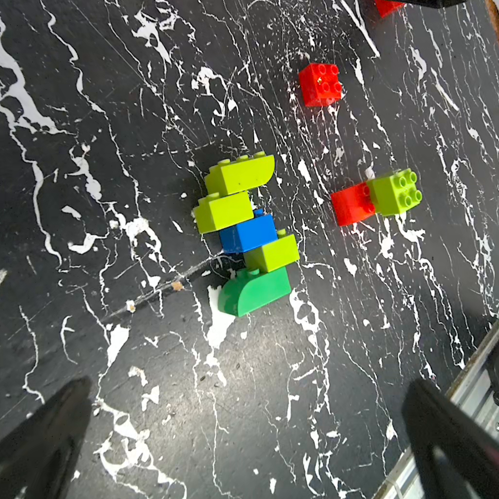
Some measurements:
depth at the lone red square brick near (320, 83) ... 0.296 m
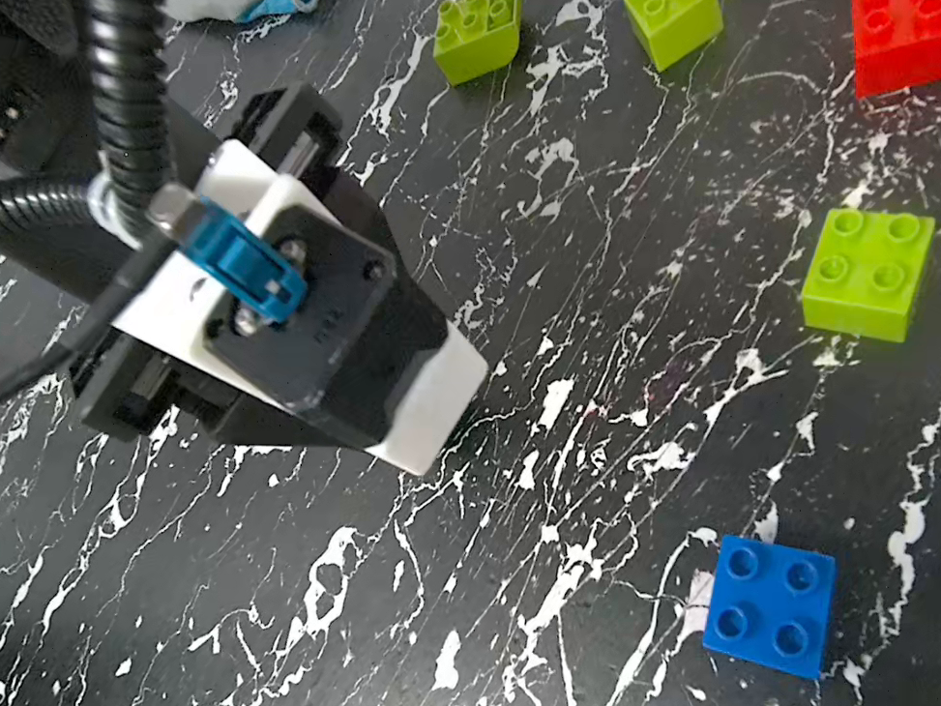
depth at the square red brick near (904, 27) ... 0.226 m
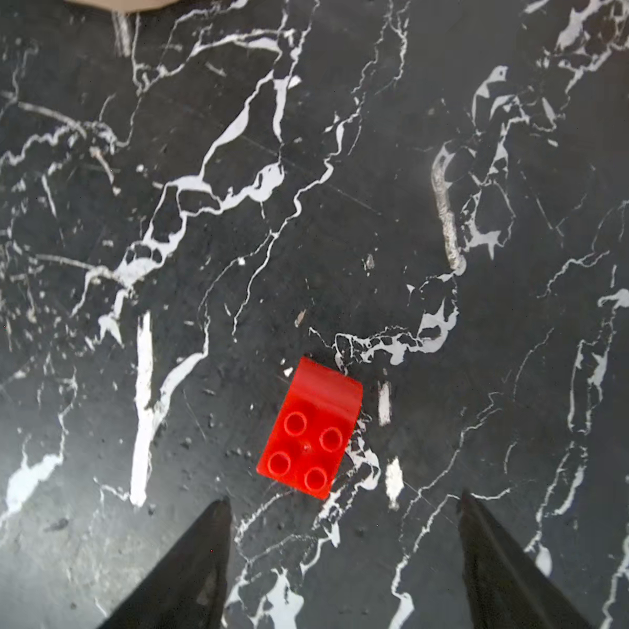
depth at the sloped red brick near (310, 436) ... 0.148 m
